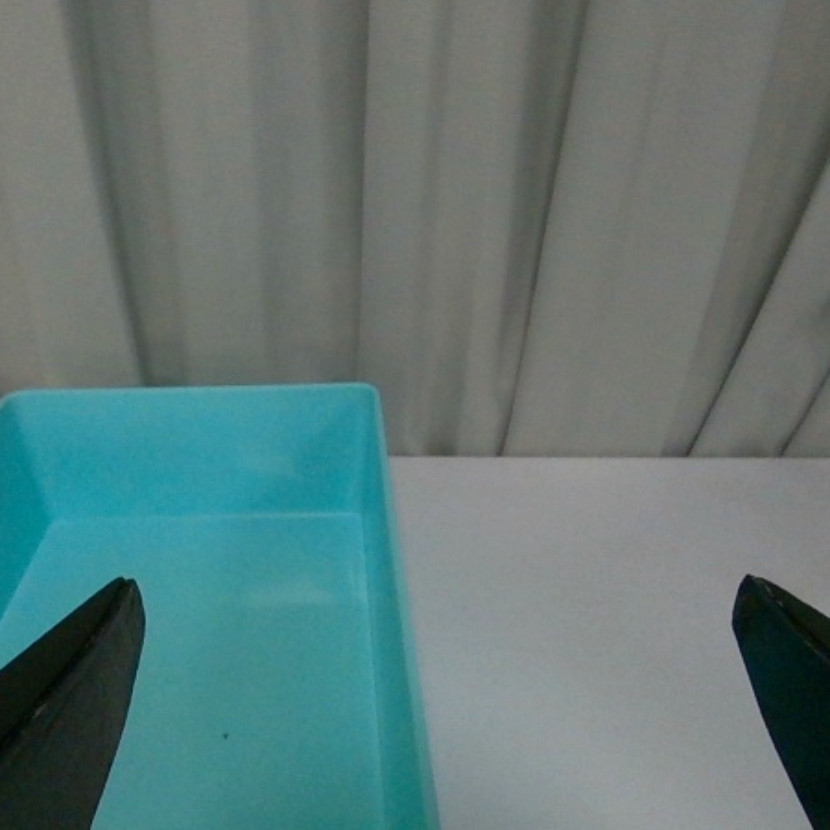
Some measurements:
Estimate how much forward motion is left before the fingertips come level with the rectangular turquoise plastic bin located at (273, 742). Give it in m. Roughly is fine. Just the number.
0.16
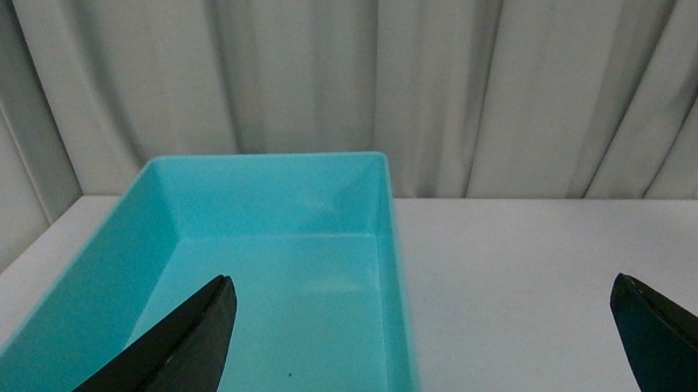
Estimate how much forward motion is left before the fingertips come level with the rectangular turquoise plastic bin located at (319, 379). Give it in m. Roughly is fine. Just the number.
0.16
